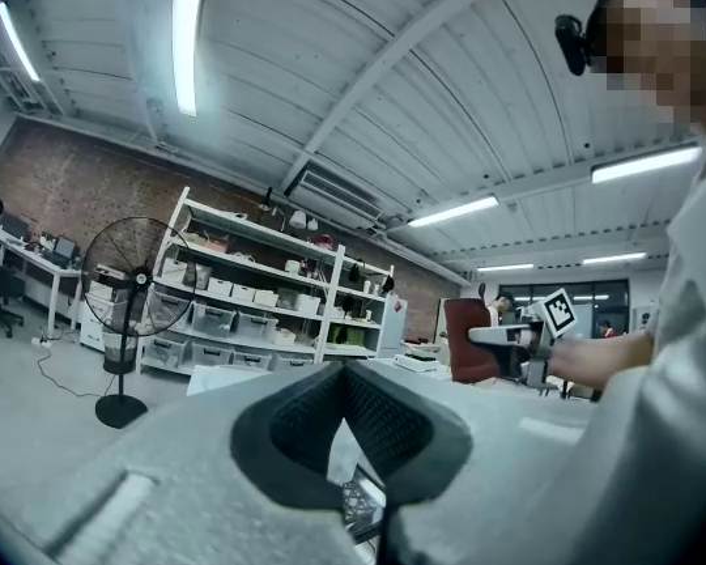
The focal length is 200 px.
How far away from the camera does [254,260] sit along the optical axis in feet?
7.452

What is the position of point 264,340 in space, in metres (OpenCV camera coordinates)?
(-0.980, 0.665, 2.067)

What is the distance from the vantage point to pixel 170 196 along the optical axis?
1.815 metres

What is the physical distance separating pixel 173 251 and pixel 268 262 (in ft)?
4.093

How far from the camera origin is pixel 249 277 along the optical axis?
2.442m

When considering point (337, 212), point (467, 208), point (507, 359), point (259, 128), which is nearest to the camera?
point (507, 359)

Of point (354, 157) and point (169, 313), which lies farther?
point (354, 157)

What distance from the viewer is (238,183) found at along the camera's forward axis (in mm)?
2306

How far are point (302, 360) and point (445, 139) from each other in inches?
112.02

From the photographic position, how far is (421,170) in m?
2.058

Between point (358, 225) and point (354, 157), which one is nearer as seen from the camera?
point (354, 157)

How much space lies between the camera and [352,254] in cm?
346.9

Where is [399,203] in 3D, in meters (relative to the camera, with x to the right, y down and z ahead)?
(0.713, -1.194, 2.817)

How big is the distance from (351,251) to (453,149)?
2253mm

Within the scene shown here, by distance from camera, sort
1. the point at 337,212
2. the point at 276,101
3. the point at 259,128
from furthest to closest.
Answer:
the point at 337,212
the point at 259,128
the point at 276,101

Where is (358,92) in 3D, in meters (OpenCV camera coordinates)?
(0.059, -1.381, 1.071)

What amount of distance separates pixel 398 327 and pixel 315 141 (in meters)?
2.916

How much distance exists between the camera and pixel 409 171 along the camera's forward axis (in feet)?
6.960

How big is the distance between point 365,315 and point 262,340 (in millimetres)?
1682

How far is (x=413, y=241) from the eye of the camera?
422.3 cm

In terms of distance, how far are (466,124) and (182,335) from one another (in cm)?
336.2

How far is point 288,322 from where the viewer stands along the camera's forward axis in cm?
273.6

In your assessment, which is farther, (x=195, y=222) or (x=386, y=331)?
(x=386, y=331)
